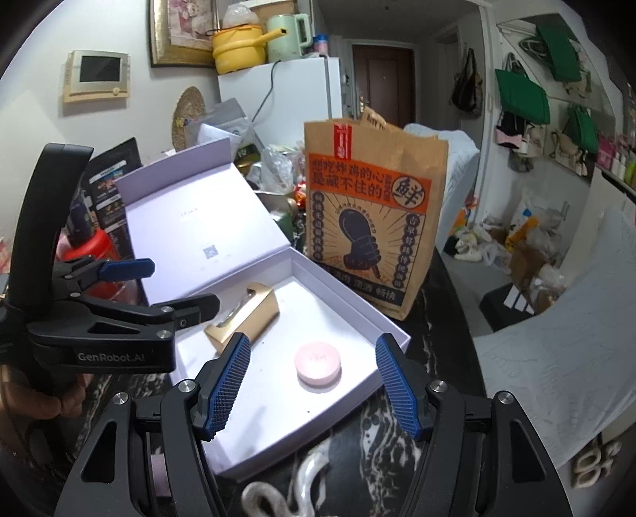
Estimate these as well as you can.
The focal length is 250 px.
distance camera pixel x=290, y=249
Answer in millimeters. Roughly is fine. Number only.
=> 361
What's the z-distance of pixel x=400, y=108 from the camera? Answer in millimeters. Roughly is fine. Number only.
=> 2917
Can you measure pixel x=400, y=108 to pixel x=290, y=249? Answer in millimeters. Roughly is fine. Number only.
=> 3764
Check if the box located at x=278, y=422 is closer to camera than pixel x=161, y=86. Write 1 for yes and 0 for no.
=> 1
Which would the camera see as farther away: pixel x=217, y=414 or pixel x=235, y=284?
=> pixel x=235, y=284
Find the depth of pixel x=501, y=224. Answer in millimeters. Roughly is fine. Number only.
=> 1581
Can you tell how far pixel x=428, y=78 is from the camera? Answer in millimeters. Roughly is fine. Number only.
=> 2142
